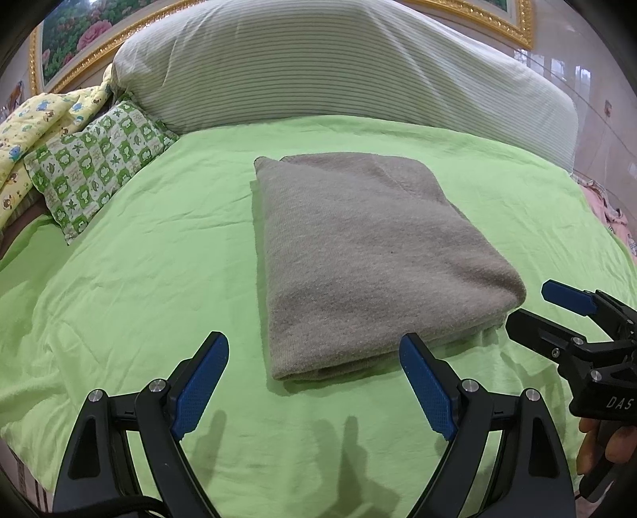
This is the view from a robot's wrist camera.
What's the additional depth of the point at x=310, y=281 compared with the point at x=176, y=377? A rough figure will do.
=> About 90 mm
Of the point at x=170, y=272 and the point at x=327, y=373, which sits deeper in the scene?
=> The point at x=170, y=272
Looking at this photo, what's the depth of the point at x=460, y=253? A rough figure will do.
=> About 180 mm
Is the point at x=159, y=316 at less than 170 mm from the camera? True or false?
=> False
What's the depth to the point at x=397, y=121? A rough figure will do.
=> About 467 mm
